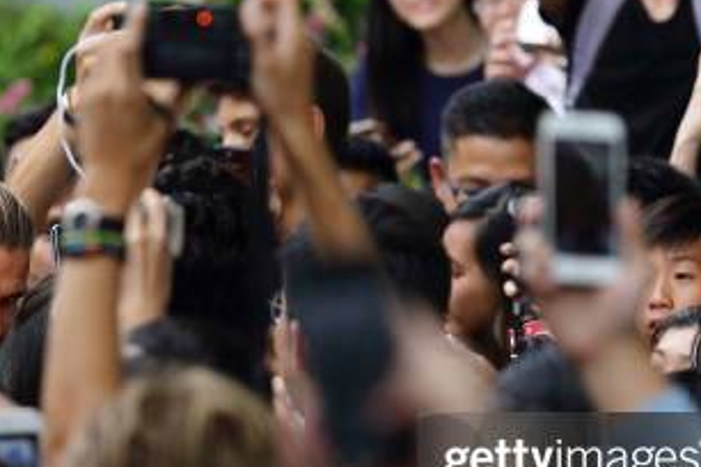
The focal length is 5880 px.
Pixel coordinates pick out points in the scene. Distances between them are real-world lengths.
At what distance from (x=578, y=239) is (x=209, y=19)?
6.13ft

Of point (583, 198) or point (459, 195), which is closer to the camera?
point (583, 198)

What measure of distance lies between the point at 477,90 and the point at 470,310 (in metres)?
2.24

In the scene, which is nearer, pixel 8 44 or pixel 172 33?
pixel 172 33

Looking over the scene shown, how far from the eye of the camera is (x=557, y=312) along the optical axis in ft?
19.8

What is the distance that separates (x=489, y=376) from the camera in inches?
430

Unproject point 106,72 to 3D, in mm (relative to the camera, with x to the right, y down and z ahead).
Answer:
(-325, -215, 7826)

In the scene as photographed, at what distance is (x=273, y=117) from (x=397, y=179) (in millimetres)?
7823

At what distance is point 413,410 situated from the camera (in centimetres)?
598

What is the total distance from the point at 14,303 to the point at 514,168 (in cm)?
254

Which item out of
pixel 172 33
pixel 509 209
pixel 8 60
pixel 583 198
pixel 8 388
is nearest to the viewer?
pixel 583 198

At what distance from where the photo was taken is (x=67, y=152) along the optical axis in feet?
38.5

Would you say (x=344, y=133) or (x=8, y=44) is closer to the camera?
(x=344, y=133)

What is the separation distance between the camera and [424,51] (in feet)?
54.4

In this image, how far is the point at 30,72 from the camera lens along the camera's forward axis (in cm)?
2308

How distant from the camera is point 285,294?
9.30 meters

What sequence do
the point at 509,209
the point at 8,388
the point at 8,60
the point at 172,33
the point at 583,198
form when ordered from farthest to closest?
the point at 8,60, the point at 509,209, the point at 8,388, the point at 172,33, the point at 583,198

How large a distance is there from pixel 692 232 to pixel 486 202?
0.96 metres

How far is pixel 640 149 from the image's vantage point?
48.7 feet

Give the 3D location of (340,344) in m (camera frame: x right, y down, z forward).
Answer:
(-0.01, 0.12, 6.09)

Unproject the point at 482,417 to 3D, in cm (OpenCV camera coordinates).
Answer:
(16, 22, 693)

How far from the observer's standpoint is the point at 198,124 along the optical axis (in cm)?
1732

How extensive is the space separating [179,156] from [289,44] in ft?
12.6
